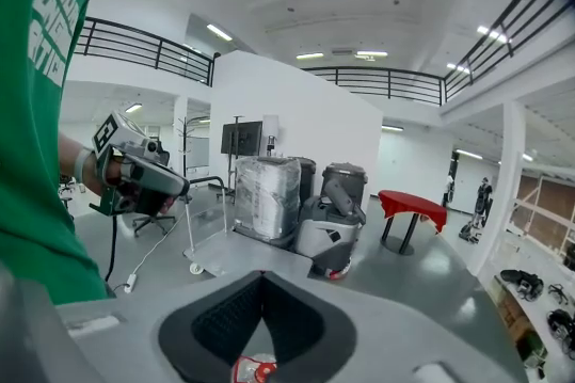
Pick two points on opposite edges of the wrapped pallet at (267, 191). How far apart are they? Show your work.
True size ≈ 88.2 cm
Endpoints: (266, 241), (268, 156)
Size in pixels = √((268 − 266)² + (241 − 156)²) = 85 px
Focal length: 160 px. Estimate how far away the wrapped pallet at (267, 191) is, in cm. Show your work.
Distance = focal length × true size ÷ size in pixels = 160 × 88.2 ÷ 85 = 166.0 cm
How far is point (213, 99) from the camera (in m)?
3.714
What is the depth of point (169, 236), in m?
1.860
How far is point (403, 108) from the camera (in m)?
2.817
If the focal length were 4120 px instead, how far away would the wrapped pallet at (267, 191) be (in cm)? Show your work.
Distance = focal length × true size ÷ size in pixels = 4120 × 88.2 ÷ 85 = 4275.1 cm
